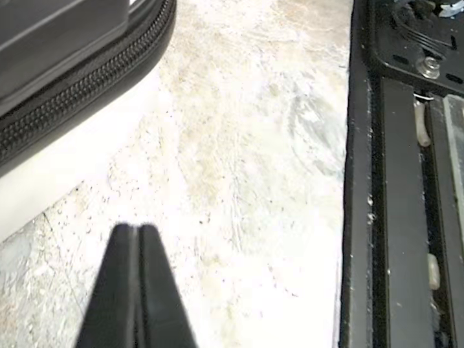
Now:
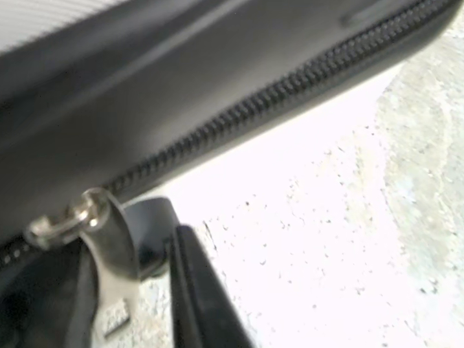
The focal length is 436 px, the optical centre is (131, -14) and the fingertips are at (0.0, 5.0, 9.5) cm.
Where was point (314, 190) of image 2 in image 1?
[127, 168]
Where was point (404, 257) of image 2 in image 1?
[189, 201]
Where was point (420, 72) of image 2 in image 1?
[206, 63]
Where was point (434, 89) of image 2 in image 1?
[214, 74]
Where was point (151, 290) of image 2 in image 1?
out of view
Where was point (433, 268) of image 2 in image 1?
[208, 204]
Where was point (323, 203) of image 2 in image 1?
[134, 176]
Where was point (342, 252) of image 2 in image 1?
[147, 209]
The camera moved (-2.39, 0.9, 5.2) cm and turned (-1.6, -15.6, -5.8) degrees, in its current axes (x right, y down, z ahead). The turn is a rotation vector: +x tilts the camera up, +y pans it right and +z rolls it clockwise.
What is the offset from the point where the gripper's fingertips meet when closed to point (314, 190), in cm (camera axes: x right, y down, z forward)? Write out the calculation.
In image 1: (127, 168)
Lens distortion: small
Without the rotation = (127, 168) rotated by (1.6, 15.6, 5.8) degrees = (229, 164)
Shift in x = 229 - 314 = -85 px
Pixels from centre = 229 - 131 = 98 px
Depth = (focal length * move right - pixels from centre * move ahead) / shift = (436 * (-2.39) - 98 * 5.2) / (-85) = (-1042.04 - 509.6) / (-85) = -1551.64 / (-85) = 18.3 cm
Right of the camera: about 7.6 cm
Down from the camera: about 8.0 cm
Offset = (right, down, depth) - fingertips = (7.6, 8.0, 18.3) - (0.0, 5.0, 9.5) = (7.6, 3.0, 8.8) cm
Between the fingers? no
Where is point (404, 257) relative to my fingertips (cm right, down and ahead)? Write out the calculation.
In image 1: (189, 201)
Lens distortion: small
Without the rotation = (189, 201) rotated by (1.6, 15.6, 5.8) degrees = (292, 212)
Shift in x = 292 - 404 = -112 px
Pixels from centre = 292 - 131 = 161 px
Depth = (focal length * move right - pixels from centre * move ahead) / shift = (436 * (-2.39) - 161 * 5.2) / (-112) = (-1042.04 - 837.2) / (-112) = -1879.24 / (-112) = 16.8 cm
Right of the camera: about 10.6 cm
Down from the camera: about 9.8 cm
Offset = (right, down, depth) - fingertips = (10.6, 9.8, 16.8) - (0.0, 5.0, 9.5) = (10.6, 4.8, 7.3) cm
Between the fingers? no
